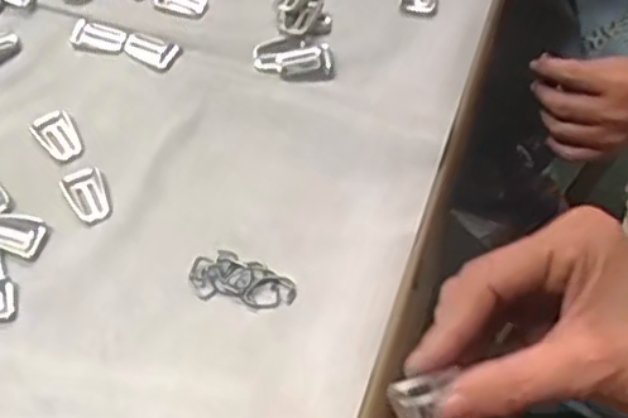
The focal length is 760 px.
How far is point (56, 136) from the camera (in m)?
0.526
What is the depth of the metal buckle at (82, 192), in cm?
51.2
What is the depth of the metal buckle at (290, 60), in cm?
55.6
